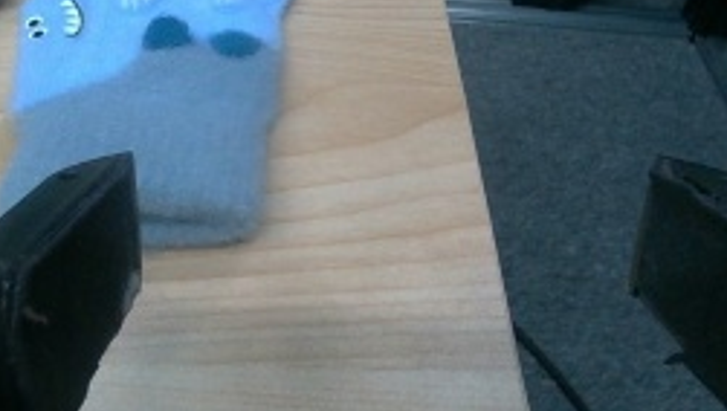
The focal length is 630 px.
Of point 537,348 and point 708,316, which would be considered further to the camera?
point 537,348

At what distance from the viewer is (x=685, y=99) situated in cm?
114.4

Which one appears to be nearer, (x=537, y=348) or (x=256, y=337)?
(x=256, y=337)

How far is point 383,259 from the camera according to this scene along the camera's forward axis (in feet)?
0.473

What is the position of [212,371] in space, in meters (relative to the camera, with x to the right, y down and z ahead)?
(-0.030, 0.033, 0.125)

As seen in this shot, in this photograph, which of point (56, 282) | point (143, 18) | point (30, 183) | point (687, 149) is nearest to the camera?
point (56, 282)

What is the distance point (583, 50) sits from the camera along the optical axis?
1.208 meters

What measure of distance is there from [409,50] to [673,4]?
1.324 m

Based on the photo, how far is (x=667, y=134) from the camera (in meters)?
1.083

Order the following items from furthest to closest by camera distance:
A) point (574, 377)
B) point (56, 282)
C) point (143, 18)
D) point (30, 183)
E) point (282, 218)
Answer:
point (574, 377), point (143, 18), point (282, 218), point (30, 183), point (56, 282)

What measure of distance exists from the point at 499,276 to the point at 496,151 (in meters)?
0.902

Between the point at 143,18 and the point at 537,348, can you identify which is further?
the point at 537,348

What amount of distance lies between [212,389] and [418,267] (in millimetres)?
51

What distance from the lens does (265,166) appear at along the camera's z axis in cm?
14.3

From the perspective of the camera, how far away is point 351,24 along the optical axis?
19.9cm

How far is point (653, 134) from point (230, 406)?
1.098 meters

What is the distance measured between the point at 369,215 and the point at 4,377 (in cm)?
9.7

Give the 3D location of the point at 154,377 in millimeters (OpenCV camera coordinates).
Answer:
(-41, 33, 123)

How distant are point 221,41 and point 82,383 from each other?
0.371 ft

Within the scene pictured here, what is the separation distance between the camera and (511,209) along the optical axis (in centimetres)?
94.8

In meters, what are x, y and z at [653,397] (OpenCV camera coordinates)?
(0.343, 0.228, 0.788)

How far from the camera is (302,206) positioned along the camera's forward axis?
0.151 metres

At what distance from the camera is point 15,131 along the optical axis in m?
0.146
